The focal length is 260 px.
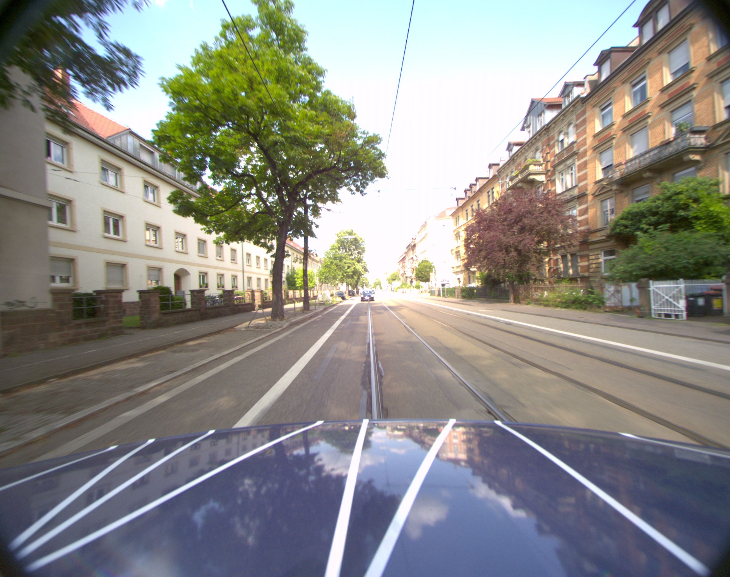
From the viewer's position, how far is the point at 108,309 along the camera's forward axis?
881 centimetres

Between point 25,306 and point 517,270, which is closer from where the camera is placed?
point 25,306

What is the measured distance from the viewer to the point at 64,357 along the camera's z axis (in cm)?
678

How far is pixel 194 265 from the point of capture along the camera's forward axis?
2208 centimetres

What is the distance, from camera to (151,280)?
58.6 ft

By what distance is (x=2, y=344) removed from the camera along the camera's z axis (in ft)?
20.4

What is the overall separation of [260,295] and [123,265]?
843 cm

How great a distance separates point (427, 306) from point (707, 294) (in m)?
14.3

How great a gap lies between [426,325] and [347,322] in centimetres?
431

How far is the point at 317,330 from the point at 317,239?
6701 millimetres

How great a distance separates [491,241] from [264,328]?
16338 mm

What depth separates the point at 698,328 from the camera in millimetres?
8143

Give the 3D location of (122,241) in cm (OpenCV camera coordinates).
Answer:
(-1487, -305, 1565)

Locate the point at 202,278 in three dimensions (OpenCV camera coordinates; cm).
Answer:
(-1504, -116, 2350)

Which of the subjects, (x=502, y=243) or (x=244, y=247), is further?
(x=244, y=247)

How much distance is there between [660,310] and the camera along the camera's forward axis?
1041cm

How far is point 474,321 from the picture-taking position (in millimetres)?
11757

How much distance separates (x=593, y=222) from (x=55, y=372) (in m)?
28.3

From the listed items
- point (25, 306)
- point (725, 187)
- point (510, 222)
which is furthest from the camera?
point (510, 222)

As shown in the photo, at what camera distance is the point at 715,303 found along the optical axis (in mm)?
9564

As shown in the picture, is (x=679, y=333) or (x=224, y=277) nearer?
(x=679, y=333)

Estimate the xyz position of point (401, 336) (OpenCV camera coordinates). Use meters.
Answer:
(1.20, 1.54, 8.78)

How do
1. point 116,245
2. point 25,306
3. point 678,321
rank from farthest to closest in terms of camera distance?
point 116,245, point 678,321, point 25,306
